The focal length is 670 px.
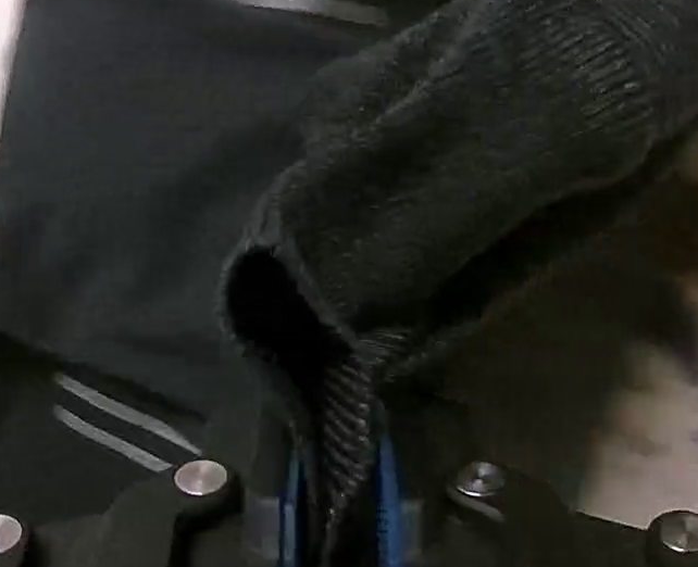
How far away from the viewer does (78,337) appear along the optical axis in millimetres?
298

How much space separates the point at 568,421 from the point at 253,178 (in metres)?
0.162

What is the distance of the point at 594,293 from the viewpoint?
0.245 meters

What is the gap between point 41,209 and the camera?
0.301 metres

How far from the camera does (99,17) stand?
11.49 inches

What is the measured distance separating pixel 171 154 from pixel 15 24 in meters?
0.144

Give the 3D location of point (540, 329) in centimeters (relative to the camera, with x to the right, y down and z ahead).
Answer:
(7.4, 1.9, 25.1)

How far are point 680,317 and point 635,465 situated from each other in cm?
6.4

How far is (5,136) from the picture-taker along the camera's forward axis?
1.028 feet

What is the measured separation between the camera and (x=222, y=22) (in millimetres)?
270

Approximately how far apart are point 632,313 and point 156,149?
211 mm

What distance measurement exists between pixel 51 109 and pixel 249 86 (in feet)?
0.372

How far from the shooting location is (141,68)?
0.283 meters

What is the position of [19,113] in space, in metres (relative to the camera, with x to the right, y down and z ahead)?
(-0.174, -0.084, 0.310)

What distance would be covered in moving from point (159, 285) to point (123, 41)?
0.117 m

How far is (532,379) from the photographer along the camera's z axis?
0.835 ft

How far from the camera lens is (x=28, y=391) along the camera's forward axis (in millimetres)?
314

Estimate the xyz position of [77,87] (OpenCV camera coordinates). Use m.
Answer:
(-0.133, -0.092, 0.296)
